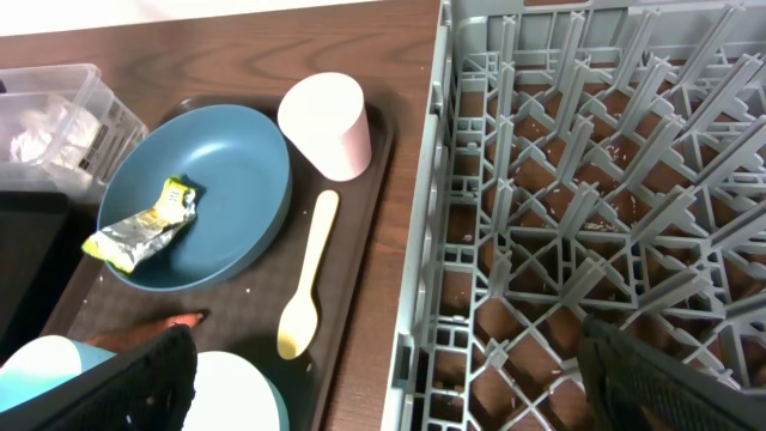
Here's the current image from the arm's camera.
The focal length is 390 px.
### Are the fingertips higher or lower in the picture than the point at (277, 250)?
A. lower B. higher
A. lower

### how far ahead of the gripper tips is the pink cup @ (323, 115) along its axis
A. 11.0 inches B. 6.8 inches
A. 11.0 inches

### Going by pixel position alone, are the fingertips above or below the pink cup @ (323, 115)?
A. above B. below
B. below

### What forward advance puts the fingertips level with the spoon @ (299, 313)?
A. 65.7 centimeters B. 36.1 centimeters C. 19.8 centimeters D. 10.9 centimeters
C. 19.8 centimeters

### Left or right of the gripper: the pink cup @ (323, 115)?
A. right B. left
B. left

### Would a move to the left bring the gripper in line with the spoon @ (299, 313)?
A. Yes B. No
A. Yes

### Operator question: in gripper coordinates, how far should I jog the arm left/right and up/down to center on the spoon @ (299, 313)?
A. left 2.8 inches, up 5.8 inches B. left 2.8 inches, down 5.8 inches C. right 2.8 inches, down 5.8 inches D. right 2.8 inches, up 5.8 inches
B. left 2.8 inches, down 5.8 inches

